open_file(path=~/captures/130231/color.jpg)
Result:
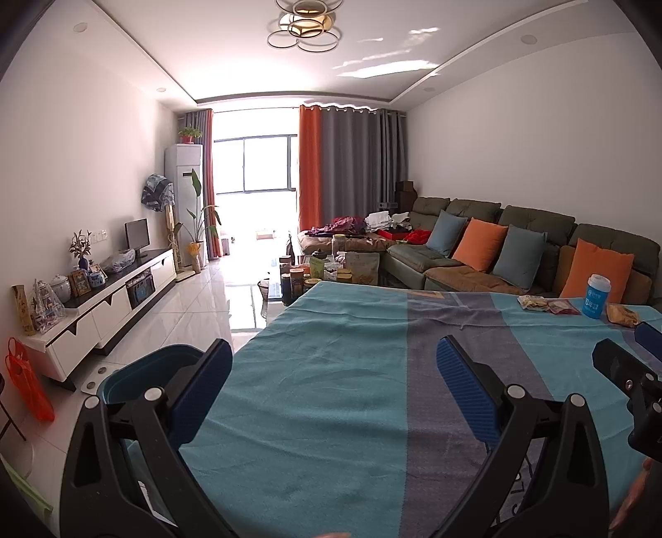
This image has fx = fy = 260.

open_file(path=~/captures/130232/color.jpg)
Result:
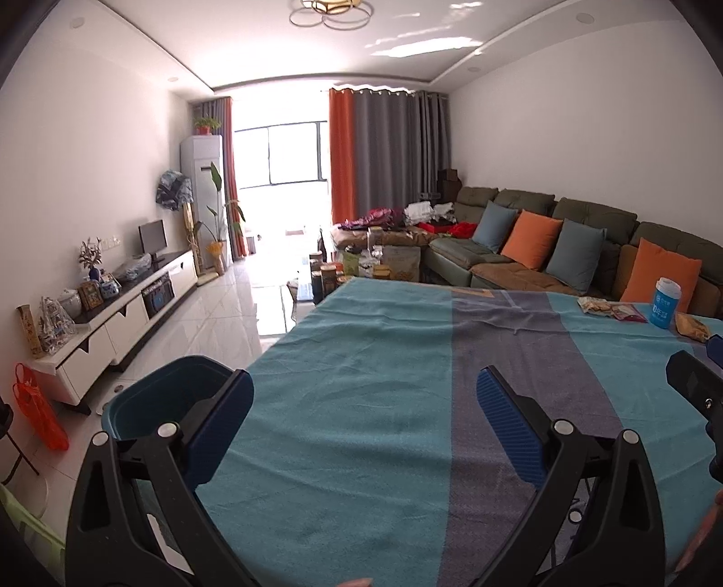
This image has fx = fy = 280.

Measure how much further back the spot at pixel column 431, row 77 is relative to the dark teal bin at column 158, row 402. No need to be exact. Subtracting the depth of the dark teal bin at column 158, row 402 from that of the spot at pixel column 431, row 77 gives 2.3 meters.
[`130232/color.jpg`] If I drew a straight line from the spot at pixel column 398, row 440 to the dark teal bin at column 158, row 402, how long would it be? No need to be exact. The estimated distance from the dark teal bin at column 158, row 402 to the spot at pixel column 398, row 440 is 0.4 meters.
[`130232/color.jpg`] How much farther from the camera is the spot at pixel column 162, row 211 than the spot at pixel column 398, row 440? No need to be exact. The depth of the spot at pixel column 162, row 211 minus the depth of the spot at pixel column 398, row 440 comes out to 2.1 meters.
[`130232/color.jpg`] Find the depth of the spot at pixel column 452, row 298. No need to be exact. The spot at pixel column 452, row 298 appears at a camera distance of 0.4 meters.
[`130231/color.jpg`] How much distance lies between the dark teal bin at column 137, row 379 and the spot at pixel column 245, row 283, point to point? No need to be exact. Between the dark teal bin at column 137, row 379 and the spot at pixel column 245, row 283, the distance is 2.3 meters.
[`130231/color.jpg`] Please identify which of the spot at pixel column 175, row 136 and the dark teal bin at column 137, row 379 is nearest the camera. Of the spot at pixel column 175, row 136 and the dark teal bin at column 137, row 379, the shallower in depth is the dark teal bin at column 137, row 379.
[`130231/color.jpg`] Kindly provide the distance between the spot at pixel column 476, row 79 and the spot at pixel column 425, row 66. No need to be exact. The straight-line distance between the spot at pixel column 476, row 79 and the spot at pixel column 425, row 66 is 0.5 meters.
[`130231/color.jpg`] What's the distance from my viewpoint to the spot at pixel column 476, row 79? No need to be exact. Relative to the camera, the spot at pixel column 476, row 79 sits at a depth of 1.7 meters.
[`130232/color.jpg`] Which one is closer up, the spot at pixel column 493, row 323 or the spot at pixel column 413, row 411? Between the spot at pixel column 493, row 323 and the spot at pixel column 413, row 411, the one more in the foreground is the spot at pixel column 413, row 411.
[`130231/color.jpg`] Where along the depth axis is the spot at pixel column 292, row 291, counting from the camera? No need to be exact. The camera sees the spot at pixel column 292, row 291 at a depth of 1.1 meters.
